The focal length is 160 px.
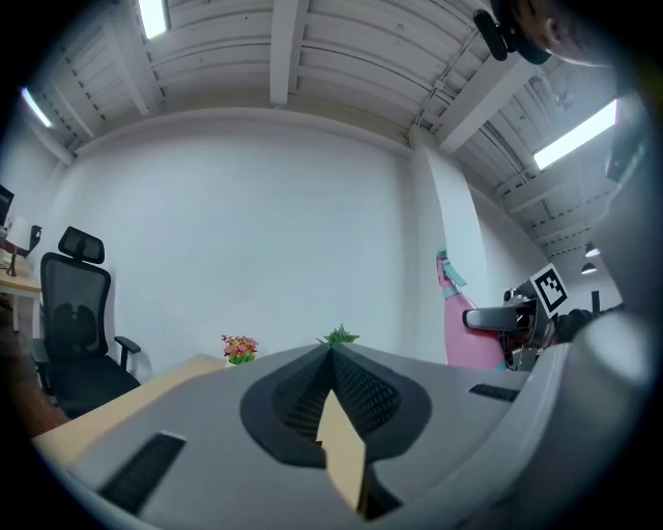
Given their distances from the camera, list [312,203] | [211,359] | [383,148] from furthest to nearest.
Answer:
[383,148] > [312,203] > [211,359]

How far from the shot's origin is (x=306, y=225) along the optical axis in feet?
3.658

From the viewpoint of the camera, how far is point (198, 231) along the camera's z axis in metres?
0.927

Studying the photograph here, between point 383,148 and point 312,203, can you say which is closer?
point 312,203

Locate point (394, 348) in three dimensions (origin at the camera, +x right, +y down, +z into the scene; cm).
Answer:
(47.3, 63.5, 108.3)

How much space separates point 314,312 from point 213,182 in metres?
1.305

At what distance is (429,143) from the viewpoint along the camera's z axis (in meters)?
1.357

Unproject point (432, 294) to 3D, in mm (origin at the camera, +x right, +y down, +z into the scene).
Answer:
(783, 223, 1103)

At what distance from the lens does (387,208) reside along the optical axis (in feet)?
4.334

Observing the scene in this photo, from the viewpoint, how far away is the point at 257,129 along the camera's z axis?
120.1cm

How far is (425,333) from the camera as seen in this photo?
1.086m

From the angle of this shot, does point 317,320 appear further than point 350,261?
No

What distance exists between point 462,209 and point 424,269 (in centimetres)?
74.3

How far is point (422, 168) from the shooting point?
134.7 cm

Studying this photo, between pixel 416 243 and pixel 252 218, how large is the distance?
4.554 feet

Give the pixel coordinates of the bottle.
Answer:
(459,323)

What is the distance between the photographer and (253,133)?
3.881ft

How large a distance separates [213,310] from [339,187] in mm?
1322
